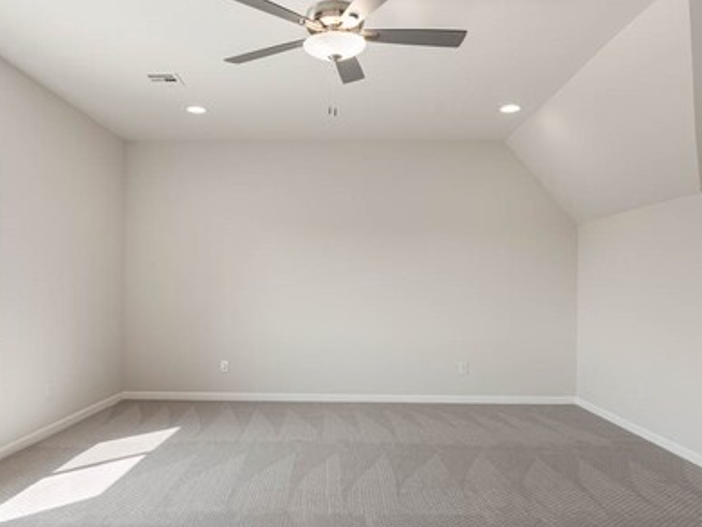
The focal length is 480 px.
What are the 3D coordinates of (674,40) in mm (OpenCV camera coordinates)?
(1901, -1301, 2990)

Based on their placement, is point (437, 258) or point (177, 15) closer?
point (177, 15)

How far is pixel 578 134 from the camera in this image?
172 inches

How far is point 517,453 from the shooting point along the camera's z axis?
12.1 ft

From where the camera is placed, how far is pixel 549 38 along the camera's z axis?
3.27 meters

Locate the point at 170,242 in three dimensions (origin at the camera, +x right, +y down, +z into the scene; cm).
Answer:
(-204, -22, 531)

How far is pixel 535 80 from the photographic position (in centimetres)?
390

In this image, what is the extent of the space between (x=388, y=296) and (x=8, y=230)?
11.7 ft

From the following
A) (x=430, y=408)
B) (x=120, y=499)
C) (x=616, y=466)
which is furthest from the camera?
(x=430, y=408)

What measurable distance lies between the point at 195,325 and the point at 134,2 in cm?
334

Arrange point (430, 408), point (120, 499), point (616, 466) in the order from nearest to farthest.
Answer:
1. point (120, 499)
2. point (616, 466)
3. point (430, 408)

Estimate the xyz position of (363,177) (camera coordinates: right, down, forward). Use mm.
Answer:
(130, -941, 5440)

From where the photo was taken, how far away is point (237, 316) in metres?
5.27

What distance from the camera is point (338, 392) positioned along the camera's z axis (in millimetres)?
5244

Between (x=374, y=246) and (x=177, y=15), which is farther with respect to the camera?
(x=374, y=246)

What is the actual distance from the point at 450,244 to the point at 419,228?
0.39 metres

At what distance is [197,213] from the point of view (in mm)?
5336

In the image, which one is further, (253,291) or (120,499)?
(253,291)

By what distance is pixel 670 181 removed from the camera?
3.85 metres

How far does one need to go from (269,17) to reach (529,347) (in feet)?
13.9

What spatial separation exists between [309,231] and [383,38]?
3.01m

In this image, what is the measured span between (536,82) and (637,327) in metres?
2.35

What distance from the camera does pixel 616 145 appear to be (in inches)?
161
